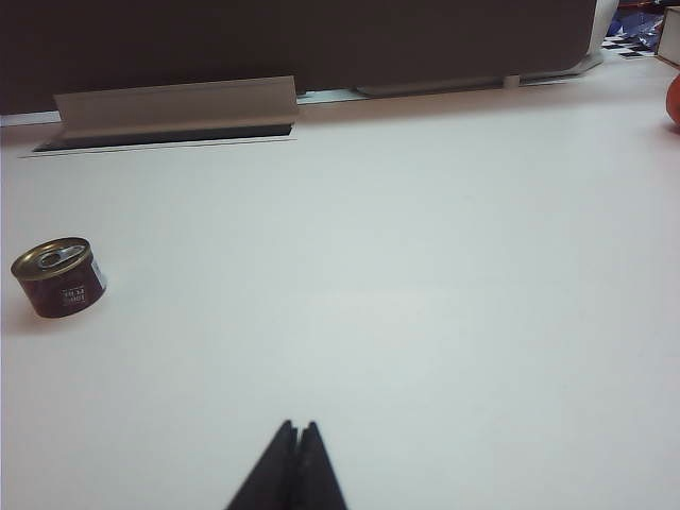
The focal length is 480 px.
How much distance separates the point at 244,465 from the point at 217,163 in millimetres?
423

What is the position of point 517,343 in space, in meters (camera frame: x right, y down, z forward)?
(0.105, 0.055, 0.296)

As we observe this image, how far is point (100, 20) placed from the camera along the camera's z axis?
694mm

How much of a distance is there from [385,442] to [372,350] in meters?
0.066

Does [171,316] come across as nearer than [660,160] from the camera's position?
Yes

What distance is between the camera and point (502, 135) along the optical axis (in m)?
0.580

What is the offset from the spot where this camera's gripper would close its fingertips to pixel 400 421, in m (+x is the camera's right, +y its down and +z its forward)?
(0.038, 0.052, 0.161)

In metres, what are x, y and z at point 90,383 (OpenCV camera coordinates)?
(-0.159, 0.080, 0.302)

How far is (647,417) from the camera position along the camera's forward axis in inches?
9.70

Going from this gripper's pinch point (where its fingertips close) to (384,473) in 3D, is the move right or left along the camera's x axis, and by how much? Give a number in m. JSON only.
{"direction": "right", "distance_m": 0.027}

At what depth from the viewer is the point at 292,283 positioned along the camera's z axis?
1.211ft

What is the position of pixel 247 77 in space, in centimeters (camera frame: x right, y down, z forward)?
(-14.8, -26.4, 72.6)

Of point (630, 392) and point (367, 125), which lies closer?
point (630, 392)

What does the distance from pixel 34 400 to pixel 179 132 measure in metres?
0.495

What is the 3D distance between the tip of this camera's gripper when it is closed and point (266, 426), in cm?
17.9

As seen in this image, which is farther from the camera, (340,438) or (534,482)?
(340,438)

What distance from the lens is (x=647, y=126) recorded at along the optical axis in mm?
562

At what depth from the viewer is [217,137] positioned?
0.668 metres

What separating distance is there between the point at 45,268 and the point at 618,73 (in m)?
0.803

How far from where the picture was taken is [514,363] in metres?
0.283

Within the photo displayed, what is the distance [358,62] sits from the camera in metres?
0.701

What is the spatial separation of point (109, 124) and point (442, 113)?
1.674 feet

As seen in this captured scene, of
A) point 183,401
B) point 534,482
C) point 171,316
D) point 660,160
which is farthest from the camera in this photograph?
point 660,160

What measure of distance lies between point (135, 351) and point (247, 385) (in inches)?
3.47

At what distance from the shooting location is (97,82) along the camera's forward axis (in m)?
0.752

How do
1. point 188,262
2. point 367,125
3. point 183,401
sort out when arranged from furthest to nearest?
point 367,125
point 188,262
point 183,401

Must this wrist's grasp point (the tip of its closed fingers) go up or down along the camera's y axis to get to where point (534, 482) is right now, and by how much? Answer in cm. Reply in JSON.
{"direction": "down", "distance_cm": 6.8}
